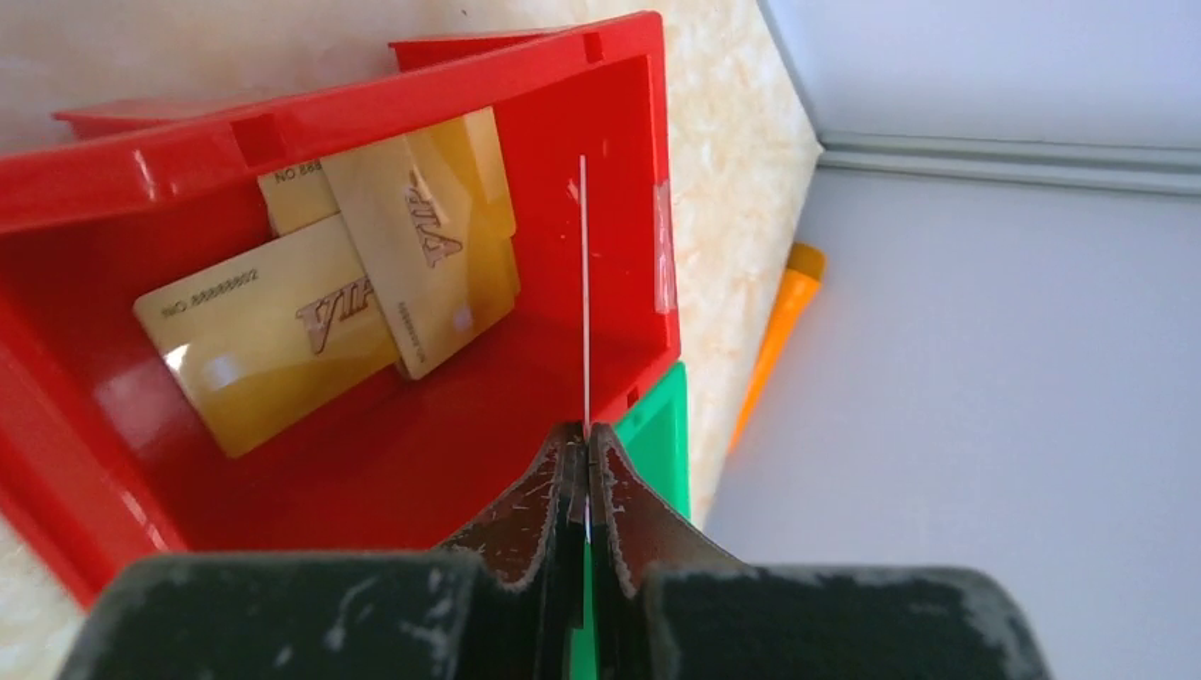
If the wrist turned the camera away from the gold credit card at pixel (264,326), would it be turning right or left?
(1) right (2) left
1
Of the right or left border of the picture, which does the red plastic bin at pixel (131,206) sit nearer to?
(1) right (2) left
2
Turning the camera which way, left or right, would fail to move the tan card at pixel (293,187) toward the centre of the frame?
(1) left (2) right
2
